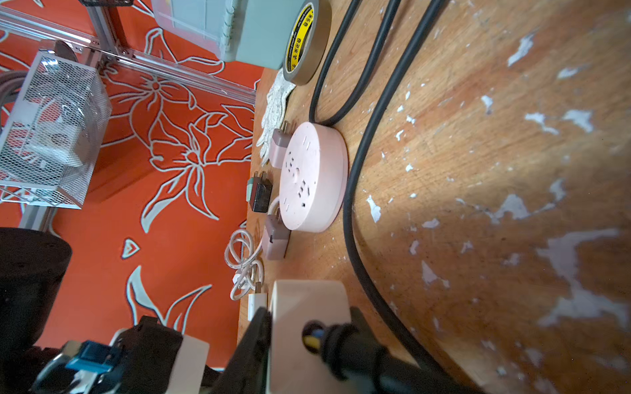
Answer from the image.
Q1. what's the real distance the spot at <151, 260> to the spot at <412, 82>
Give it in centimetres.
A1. 63.3

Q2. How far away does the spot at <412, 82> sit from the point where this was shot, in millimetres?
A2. 143

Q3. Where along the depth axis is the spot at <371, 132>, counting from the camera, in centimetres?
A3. 16.9

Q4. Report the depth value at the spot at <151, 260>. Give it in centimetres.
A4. 52.8

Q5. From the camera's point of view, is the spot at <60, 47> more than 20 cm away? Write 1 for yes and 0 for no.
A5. 1

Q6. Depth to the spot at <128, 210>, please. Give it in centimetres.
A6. 53.1

